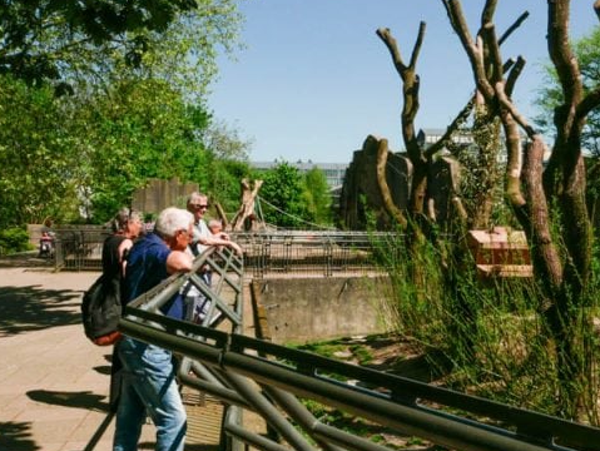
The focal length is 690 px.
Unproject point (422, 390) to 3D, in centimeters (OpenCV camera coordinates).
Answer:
(22, 30, 125)

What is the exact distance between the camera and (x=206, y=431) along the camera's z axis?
598 centimetres

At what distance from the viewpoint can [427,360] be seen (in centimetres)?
763

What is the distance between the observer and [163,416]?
428 cm

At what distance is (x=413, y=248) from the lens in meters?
9.11

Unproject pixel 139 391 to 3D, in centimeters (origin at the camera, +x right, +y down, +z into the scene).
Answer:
(-102, 106, 441)

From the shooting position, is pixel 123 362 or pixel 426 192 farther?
pixel 426 192

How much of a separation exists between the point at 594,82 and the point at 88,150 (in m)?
29.5

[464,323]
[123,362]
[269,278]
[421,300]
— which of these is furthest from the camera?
[269,278]

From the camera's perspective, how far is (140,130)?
22.2 m

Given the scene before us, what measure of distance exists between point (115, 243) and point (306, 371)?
4.27m

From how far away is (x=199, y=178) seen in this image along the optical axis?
2309 inches

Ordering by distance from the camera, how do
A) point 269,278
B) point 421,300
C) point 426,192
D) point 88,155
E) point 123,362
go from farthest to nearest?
point 88,155, point 269,278, point 426,192, point 421,300, point 123,362

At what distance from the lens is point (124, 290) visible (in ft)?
15.8

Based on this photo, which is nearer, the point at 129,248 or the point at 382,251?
the point at 129,248

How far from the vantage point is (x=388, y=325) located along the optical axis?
11.1 metres

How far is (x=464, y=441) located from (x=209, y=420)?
541cm

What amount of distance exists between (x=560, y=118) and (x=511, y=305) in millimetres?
2064

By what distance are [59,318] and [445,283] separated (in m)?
8.66

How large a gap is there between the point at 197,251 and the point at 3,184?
49.3ft

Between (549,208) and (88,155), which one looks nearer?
(549,208)

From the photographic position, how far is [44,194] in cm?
2427

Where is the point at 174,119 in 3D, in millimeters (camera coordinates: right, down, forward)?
(-3945, -3325, 21959)
